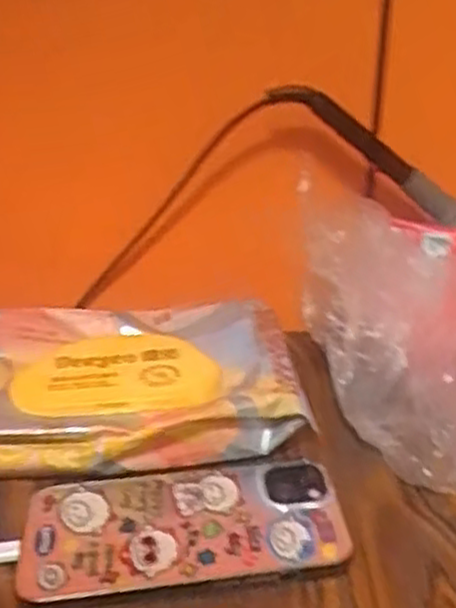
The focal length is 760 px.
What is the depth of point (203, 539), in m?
0.36
